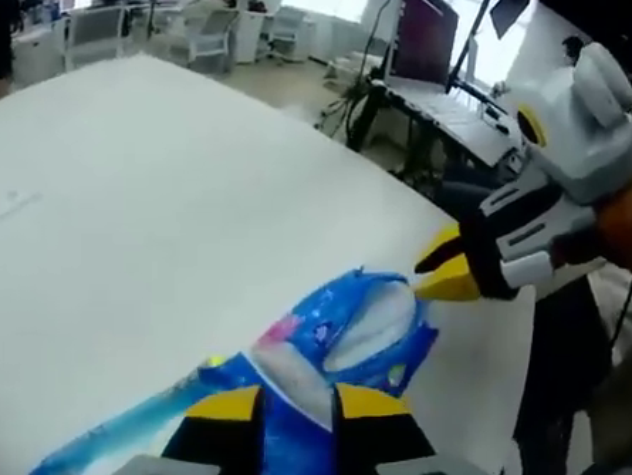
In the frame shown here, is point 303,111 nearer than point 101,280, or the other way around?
point 101,280

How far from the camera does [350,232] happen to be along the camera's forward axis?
34.0 cm

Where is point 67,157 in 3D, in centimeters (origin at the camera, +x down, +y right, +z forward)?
(-12.0, -34.3, 30.0)

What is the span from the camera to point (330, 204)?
0.369m

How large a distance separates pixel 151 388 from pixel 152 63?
2.795 feet

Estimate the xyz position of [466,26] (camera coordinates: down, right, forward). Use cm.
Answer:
(-266.4, 192.0, 271.2)

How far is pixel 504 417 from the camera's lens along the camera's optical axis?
217mm

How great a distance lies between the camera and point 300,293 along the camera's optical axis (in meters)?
0.262

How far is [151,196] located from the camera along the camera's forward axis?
0.293 m

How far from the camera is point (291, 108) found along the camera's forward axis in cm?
252.7

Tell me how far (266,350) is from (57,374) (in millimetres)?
164

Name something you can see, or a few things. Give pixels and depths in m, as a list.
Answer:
- large white table (118, 229): 0.249 m

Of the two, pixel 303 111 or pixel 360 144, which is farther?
pixel 303 111

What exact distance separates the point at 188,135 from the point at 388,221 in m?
0.312

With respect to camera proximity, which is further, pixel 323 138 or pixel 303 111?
pixel 303 111

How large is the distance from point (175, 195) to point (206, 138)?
14.3 cm

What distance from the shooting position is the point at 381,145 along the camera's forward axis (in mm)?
2515

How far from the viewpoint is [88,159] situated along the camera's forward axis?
307 millimetres
